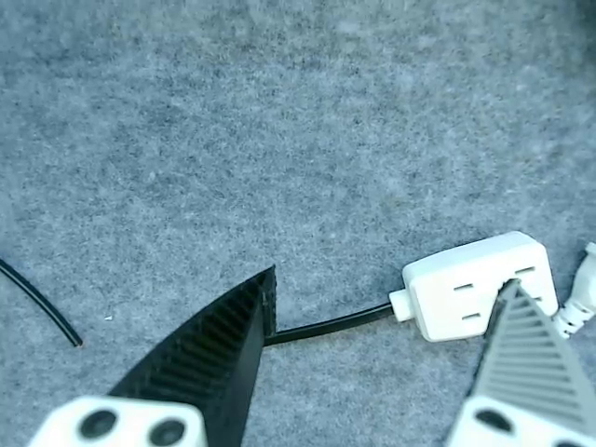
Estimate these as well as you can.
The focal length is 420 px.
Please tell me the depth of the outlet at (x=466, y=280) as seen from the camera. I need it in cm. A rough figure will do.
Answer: Close to 15 centimetres.
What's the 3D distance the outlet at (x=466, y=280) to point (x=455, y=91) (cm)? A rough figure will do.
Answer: About 7 centimetres apart.
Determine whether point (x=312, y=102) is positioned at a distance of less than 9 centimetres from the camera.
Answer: No.
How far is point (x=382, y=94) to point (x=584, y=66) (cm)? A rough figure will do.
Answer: It's about 7 centimetres.
